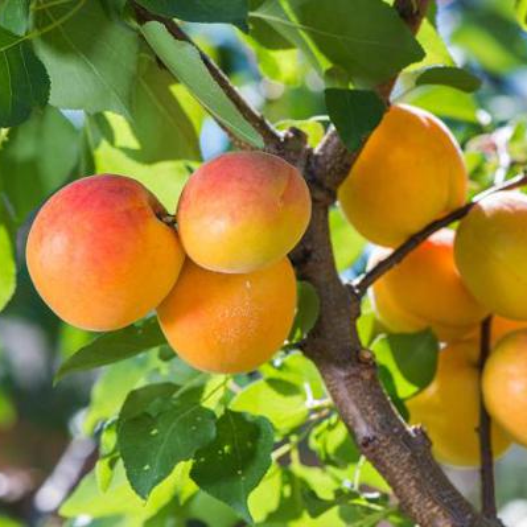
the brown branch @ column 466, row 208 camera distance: 26.5 in.
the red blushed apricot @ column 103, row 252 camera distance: 20.7 in.
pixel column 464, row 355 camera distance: 28.0 in.
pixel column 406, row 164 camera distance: 25.8 in.
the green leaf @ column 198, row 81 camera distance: 20.7 in.
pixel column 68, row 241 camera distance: 20.8 in.
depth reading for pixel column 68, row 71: 22.0 in.
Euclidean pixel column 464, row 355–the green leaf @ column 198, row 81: 9.0 in.
